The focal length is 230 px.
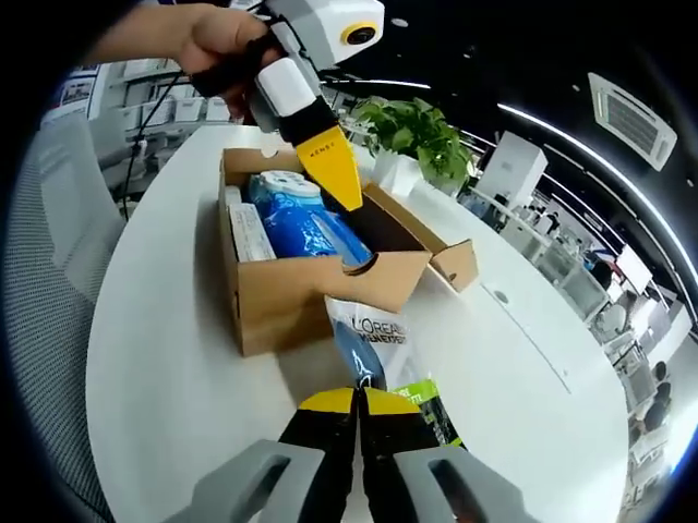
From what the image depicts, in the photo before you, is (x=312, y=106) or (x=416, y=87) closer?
(x=312, y=106)

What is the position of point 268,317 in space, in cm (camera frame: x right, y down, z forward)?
(-5.7, 2.3, 13.5)

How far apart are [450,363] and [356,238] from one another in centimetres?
16.6

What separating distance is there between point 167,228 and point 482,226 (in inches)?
40.30

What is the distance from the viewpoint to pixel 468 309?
12.42 inches

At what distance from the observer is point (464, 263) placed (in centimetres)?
23.2

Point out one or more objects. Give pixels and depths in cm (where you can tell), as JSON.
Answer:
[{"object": "white worktop", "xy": [164, 360]}, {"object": "open shoe box", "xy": [289, 296], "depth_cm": 13.3}]

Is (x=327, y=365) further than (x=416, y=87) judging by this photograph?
No

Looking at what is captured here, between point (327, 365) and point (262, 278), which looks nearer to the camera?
point (262, 278)

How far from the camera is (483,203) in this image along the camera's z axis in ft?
11.536

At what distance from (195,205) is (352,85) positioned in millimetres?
7082

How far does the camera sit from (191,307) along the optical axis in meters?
0.163

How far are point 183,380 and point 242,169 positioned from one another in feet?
1.018

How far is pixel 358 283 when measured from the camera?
0.160 meters

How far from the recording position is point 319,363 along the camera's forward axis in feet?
0.574

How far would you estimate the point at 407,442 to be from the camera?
0.198ft

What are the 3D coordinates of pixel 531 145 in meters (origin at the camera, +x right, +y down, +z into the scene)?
(3.833, -3.022, 3.386)

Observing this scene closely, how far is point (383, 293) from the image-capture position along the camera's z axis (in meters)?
0.190
